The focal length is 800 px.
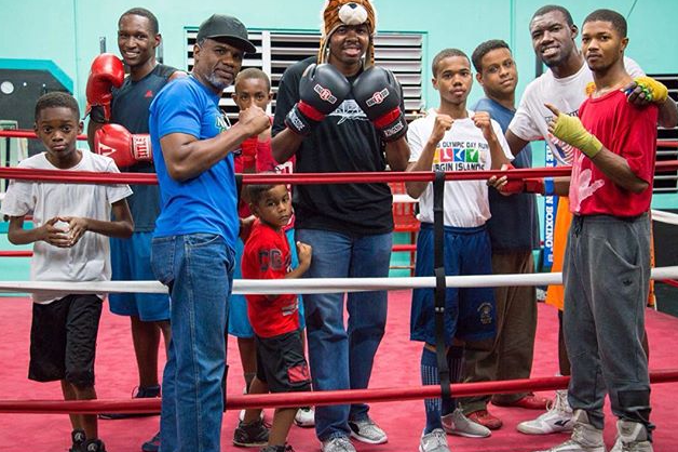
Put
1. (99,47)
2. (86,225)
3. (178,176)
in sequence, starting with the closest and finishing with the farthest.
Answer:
(178,176)
(86,225)
(99,47)

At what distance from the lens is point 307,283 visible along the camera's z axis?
81.3 inches

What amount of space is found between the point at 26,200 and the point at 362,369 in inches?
44.0

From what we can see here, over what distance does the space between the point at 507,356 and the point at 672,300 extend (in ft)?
9.97

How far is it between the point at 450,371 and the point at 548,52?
3.59 feet

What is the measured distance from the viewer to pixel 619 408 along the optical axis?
2057 mm

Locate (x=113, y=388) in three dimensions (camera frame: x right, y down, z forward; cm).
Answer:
(-90, 65, 320)

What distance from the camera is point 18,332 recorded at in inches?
171

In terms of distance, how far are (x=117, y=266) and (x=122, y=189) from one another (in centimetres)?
53

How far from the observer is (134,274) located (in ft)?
9.09

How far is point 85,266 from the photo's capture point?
7.54ft

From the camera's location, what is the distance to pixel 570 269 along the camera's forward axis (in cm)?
219

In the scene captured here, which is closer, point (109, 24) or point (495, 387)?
point (495, 387)

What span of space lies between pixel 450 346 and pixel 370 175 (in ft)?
2.48

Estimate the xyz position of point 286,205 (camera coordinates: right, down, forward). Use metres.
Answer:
(-0.16, -0.06, 2.43)

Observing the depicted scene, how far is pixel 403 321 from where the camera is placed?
4665 mm

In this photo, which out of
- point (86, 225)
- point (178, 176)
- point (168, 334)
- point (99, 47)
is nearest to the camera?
point (178, 176)

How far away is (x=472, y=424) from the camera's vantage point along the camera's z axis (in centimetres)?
253

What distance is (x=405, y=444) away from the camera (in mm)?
2448

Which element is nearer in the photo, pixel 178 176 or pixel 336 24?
pixel 178 176

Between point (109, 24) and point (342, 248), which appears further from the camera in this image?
point (109, 24)

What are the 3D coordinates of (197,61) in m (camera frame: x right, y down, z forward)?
(-0.34, -0.39, 1.92)

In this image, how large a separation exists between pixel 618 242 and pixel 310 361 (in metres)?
0.91
